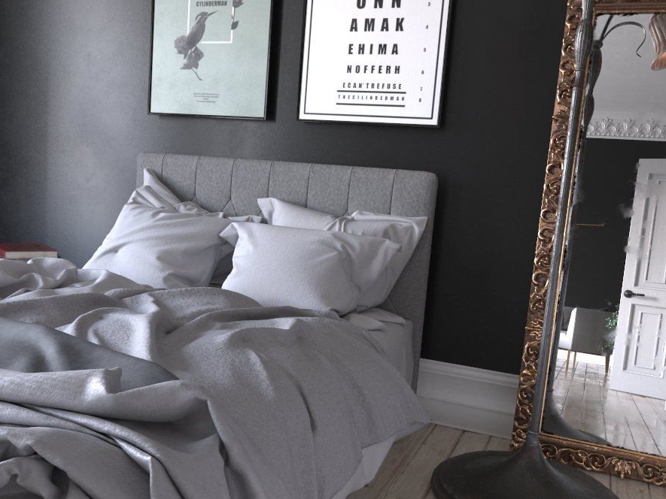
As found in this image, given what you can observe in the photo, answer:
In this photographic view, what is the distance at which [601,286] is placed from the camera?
9.93 feet

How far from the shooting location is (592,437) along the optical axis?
3.03 m

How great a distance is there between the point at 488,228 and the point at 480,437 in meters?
1.05

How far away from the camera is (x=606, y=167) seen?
119 inches

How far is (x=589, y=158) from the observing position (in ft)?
10.0

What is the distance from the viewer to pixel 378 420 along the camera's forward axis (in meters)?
2.30

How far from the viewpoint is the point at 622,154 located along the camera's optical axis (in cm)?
301

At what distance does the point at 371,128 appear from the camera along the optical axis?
3526 mm

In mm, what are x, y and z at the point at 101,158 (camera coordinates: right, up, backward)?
(-1453, 572, -4196)

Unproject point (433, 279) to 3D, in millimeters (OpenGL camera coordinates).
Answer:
(519, -159, -3460)

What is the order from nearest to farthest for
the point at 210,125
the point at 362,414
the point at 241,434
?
the point at 241,434 < the point at 362,414 < the point at 210,125

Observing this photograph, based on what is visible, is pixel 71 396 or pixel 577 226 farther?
pixel 577 226

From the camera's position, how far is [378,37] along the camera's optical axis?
135 inches

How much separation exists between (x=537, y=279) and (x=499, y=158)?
2.07ft

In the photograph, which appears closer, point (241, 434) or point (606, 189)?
point (241, 434)

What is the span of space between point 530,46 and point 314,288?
5.12 ft

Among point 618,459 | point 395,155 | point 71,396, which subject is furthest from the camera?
point 395,155

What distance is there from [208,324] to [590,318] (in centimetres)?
175

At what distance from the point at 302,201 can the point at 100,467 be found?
2.40 m

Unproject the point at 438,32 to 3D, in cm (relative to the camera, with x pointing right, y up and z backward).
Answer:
(52, 106, -331)

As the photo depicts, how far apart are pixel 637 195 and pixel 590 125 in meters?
0.38

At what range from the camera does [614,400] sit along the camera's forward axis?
300cm

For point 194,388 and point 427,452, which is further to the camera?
point 427,452
